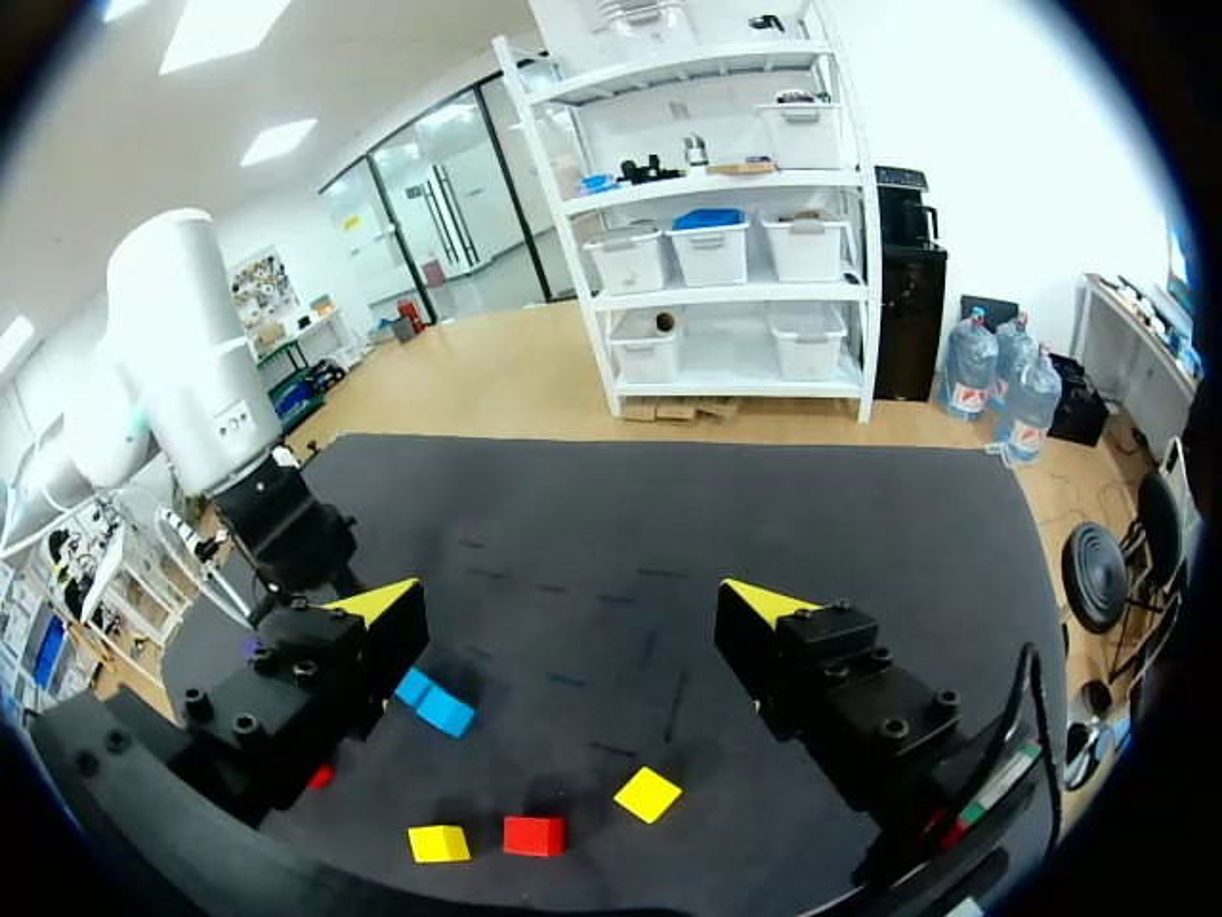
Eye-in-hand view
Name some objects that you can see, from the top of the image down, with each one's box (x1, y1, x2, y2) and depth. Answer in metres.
- white metal shelf: [561, 170, 863, 218]; 1.155 m
- white plastic bin: [762, 214, 850, 283]; 1.094 m
- white plastic bin: [666, 218, 750, 287]; 1.247 m
- white plastic bin: [584, 224, 670, 294]; 1.354 m
- white metal shelf: [592, 267, 869, 313]; 1.216 m
- white plastic bin: [768, 304, 848, 380]; 1.290 m
- white plastic bin: [609, 308, 684, 382]; 1.591 m
- white metal shelf: [615, 332, 863, 399]; 1.637 m
- blue block: [395, 667, 435, 709]; 0.272 m
- blue block: [418, 684, 475, 737]; 0.249 m

